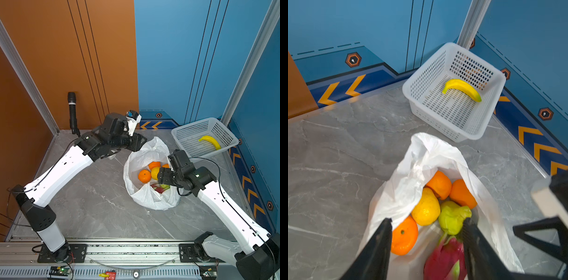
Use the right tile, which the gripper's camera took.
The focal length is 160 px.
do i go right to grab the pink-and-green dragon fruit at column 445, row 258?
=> yes
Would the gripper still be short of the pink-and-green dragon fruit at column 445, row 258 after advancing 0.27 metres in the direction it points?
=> no
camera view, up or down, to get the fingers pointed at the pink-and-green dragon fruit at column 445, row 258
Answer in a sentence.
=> To aim directly at the pink-and-green dragon fruit at column 445, row 258, the end effector must shift, in its own camera frame, down.
